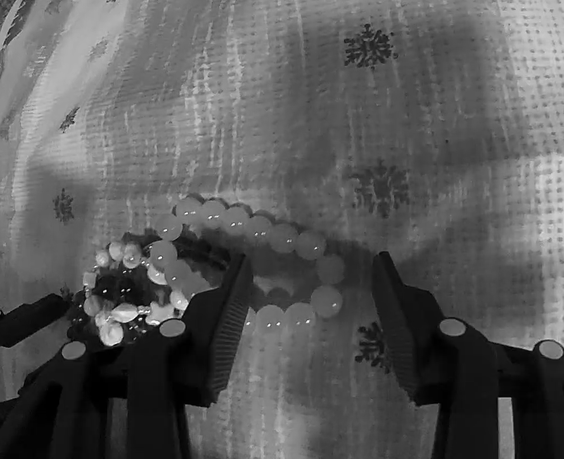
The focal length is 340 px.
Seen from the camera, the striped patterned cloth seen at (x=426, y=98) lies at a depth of 11 cm.
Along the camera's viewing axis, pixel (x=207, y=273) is 14 cm out.
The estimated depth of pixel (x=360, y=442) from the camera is 11 cm.
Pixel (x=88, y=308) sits 15 cm from the camera.
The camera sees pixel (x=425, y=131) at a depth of 11 cm.
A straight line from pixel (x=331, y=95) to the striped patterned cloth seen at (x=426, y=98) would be 4 cm long.
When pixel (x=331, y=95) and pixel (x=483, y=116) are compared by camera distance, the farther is pixel (x=331, y=95).
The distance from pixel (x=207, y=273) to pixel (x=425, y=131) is 10 cm.
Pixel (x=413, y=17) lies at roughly 12 cm from the camera.
